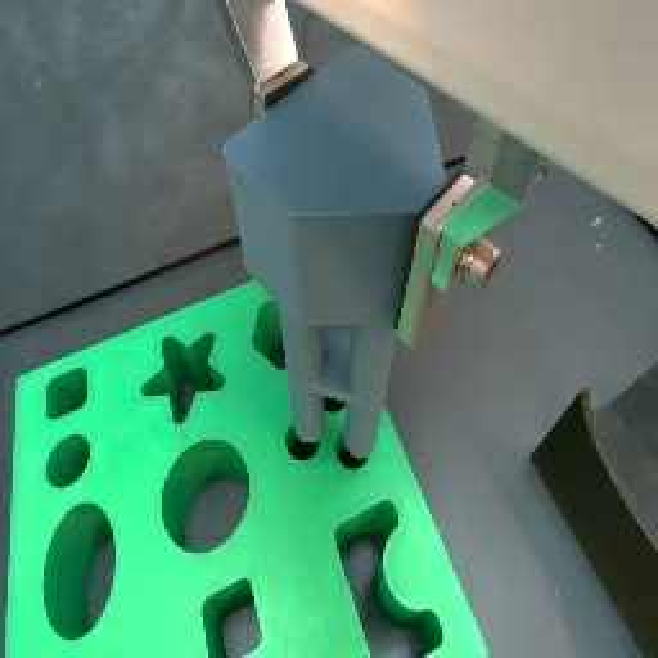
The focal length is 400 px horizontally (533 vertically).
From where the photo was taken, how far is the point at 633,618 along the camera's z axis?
0.24 meters

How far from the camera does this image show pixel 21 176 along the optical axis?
13.15 inches

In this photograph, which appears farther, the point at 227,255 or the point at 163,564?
the point at 227,255

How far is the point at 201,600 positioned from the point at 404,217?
7.29 inches

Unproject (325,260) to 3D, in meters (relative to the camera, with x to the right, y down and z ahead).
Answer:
(0.001, -0.017, 0.127)

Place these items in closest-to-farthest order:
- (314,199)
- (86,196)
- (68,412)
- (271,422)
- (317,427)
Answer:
1. (314,199)
2. (317,427)
3. (271,422)
4. (68,412)
5. (86,196)

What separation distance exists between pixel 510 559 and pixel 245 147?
256 mm

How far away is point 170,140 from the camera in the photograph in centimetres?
36.3

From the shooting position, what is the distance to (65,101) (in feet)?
1.10

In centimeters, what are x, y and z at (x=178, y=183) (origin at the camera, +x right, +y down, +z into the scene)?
(-13.2, -10.3, 37.1)

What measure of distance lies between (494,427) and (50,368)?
0.33 metres

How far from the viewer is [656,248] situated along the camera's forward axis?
0.39 meters

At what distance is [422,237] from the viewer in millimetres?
113

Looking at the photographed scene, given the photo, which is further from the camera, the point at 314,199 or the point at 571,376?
the point at 571,376

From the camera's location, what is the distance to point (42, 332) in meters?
0.35

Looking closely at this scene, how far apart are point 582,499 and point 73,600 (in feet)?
1.05

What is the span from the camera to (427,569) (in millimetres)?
218

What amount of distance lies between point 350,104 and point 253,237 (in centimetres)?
4.8

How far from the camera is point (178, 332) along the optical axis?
290 mm

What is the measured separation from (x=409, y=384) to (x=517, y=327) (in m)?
0.11

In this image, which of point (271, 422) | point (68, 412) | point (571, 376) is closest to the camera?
point (271, 422)

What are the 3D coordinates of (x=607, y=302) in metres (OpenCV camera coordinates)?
(0.260, -0.020, 0.362)

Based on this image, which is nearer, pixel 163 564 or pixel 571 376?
pixel 163 564
